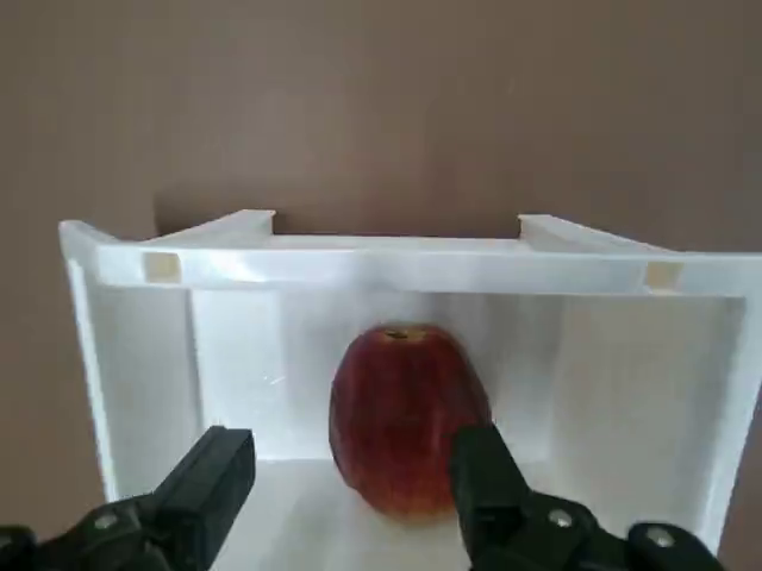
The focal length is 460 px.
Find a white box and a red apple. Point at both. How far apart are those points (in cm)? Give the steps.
White box: at (614, 347), depth ≈ 19.7 cm
Red apple: at (406, 389), depth ≈ 19.3 cm
Difference in the image plane ≈ 9.1 cm
Depth difference = 19.7 − 19.3 = 0.4 cm
Total distance = √(difference in the image plane² + depth difference²) = √(9.1² + 0.4²) = 9.1 cm
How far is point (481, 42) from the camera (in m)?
0.208
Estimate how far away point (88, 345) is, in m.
0.178
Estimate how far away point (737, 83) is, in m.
0.214
